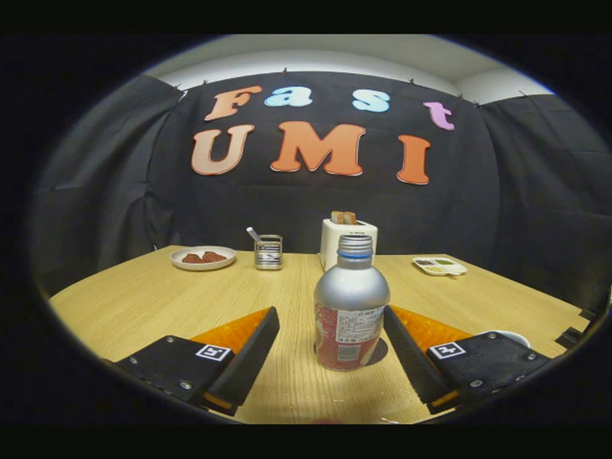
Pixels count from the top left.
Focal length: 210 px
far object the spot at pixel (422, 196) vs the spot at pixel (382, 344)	spot at pixel (422, 196)
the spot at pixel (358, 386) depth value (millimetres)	146
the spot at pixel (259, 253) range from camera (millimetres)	512
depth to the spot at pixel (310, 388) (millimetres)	147
